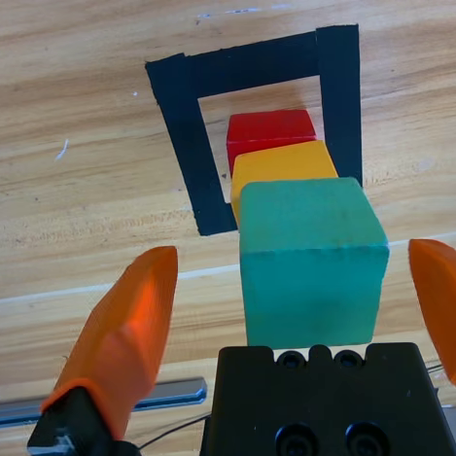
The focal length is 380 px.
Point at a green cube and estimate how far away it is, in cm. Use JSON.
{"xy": [315, 252], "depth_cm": 10.1}
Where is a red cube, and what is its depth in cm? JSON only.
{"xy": [262, 130], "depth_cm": 17.5}
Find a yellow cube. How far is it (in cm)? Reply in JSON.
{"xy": [304, 160], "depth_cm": 15.3}
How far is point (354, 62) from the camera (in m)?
0.186
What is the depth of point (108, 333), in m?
0.090
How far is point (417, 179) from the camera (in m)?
0.224
